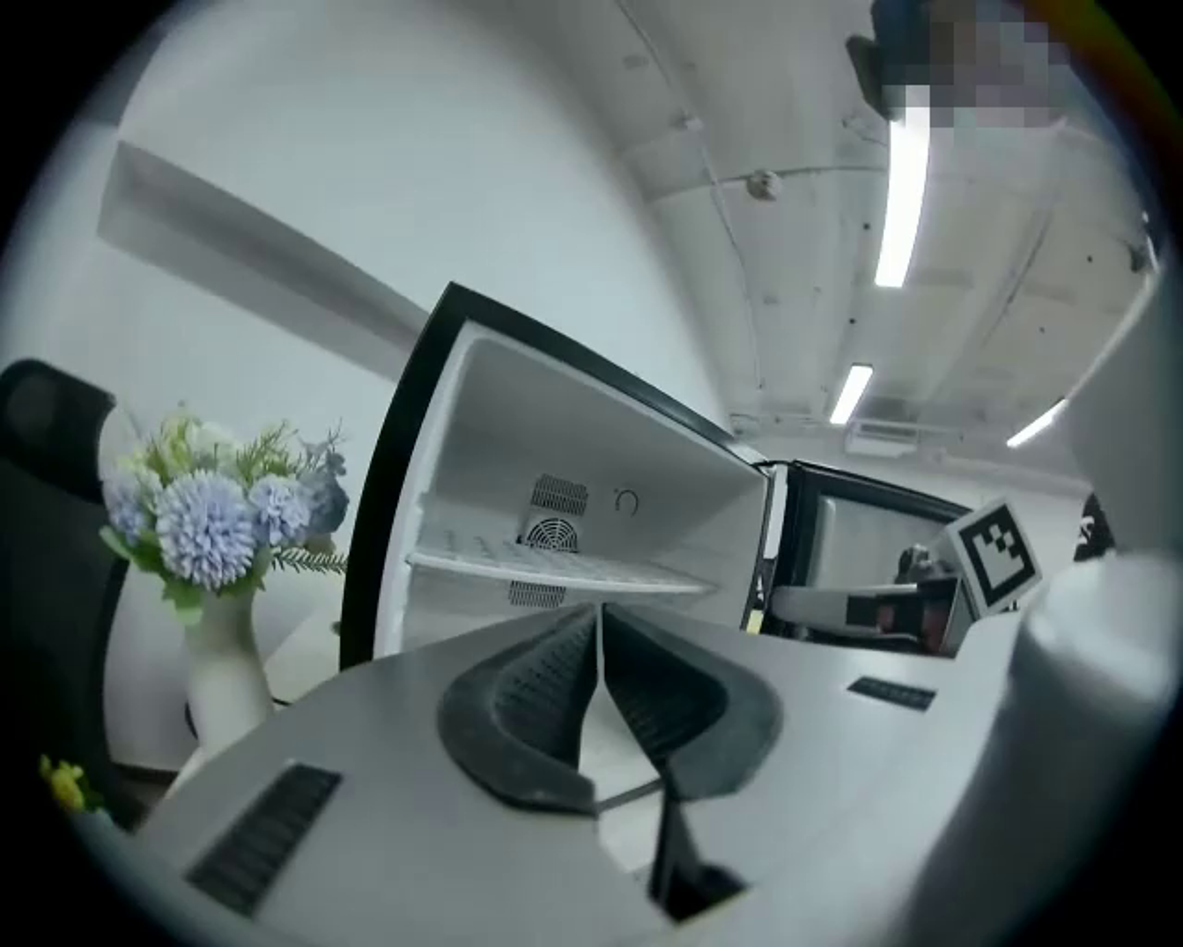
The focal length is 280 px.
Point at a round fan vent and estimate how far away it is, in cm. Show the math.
Pixel: (548, 533)
Edge pixels: (530, 530), (578, 537)
Apparent size = sqrt((578 - 530)**2 + (537 - 530)**2) = 49 px
Real size ~ 7.1 cm
Distance from the camera = focal length * real size / apparent size = 280 * 7.1 / 49 = 40.6 cm
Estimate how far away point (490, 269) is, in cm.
64.9
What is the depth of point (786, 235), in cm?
131.0
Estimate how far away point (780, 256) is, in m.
1.48
